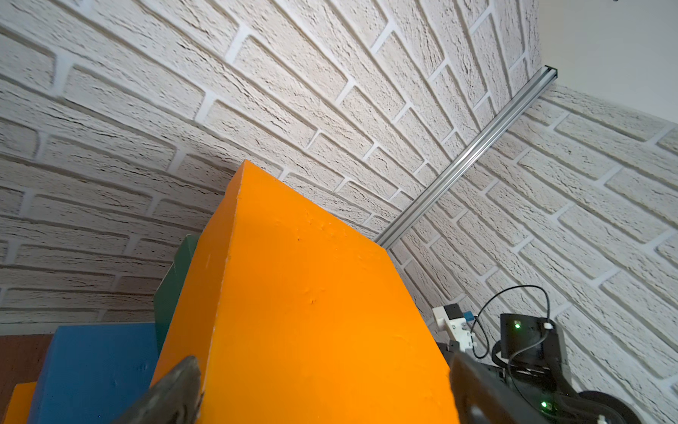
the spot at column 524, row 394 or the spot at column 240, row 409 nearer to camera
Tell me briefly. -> the spot at column 240, row 409
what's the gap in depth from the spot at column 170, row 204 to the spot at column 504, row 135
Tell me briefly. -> Just about 25.2 centimetres.
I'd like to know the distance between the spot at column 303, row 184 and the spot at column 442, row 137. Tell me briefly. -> My estimate is 35.5 centimetres.
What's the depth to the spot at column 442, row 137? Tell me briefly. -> I'd estimate 62.7 centimetres.
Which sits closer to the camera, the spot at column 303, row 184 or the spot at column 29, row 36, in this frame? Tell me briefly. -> It looks like the spot at column 29, row 36 is nearer.
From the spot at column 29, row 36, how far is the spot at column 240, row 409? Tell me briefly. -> Roughly 39.1 centimetres.
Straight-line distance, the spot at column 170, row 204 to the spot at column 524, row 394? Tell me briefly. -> It's about 59.1 centimetres.
